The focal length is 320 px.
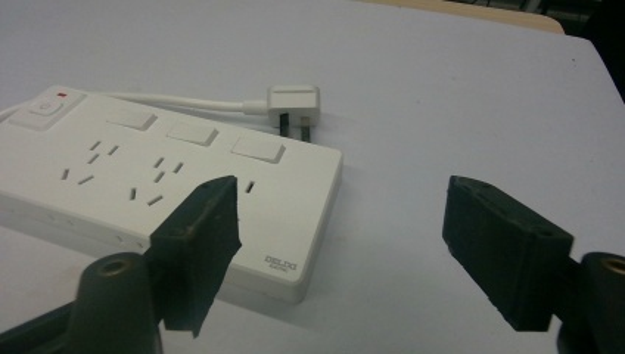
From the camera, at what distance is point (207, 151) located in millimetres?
190

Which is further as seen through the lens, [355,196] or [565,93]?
[565,93]

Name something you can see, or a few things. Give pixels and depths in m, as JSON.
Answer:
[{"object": "plug", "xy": [294, 99], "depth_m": 0.210}, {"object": "power strip", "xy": [148, 170], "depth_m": 0.180}]

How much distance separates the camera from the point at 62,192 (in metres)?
0.170

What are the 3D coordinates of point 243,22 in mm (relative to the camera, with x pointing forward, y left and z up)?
(341, 73, 164)

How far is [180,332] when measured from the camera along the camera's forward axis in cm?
15.3

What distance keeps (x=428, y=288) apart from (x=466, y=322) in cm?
2.3

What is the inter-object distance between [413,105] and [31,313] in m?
0.275

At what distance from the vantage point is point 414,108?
0.260 m

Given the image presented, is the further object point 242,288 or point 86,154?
point 86,154

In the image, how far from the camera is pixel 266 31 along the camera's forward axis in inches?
12.97

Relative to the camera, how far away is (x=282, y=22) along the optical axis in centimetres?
34.2

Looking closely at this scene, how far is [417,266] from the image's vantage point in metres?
0.177

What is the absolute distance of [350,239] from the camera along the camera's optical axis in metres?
0.186

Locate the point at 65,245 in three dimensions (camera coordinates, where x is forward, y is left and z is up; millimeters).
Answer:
(178, 138, -39)

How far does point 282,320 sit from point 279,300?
1.0 centimetres

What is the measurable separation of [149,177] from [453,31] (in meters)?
0.330

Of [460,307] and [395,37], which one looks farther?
[395,37]
